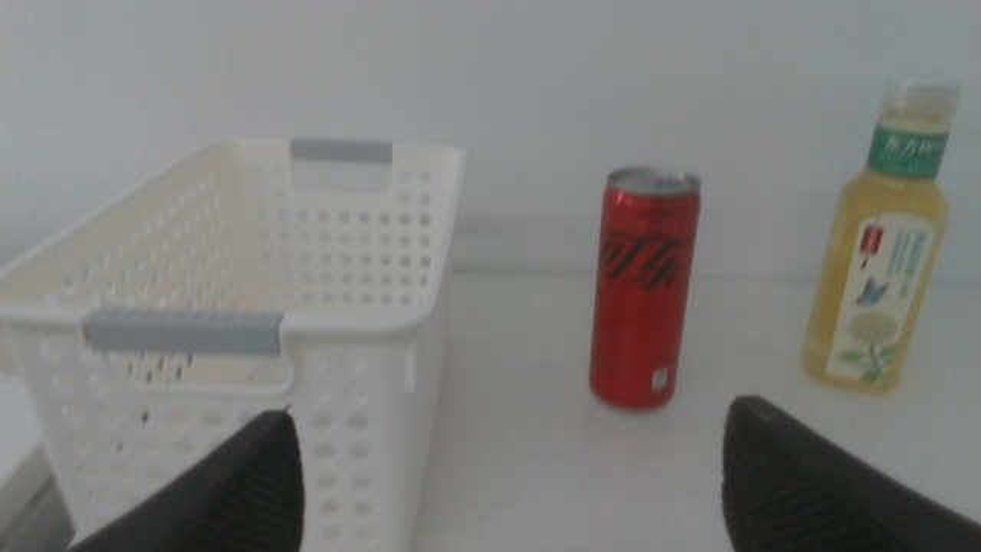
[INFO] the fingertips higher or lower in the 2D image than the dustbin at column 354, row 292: lower
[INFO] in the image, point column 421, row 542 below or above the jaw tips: below
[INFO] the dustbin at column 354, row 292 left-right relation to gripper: left
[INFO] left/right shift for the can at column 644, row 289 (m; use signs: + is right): 0.086
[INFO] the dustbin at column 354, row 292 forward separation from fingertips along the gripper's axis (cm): 38.3
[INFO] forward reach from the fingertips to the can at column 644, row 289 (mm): 272
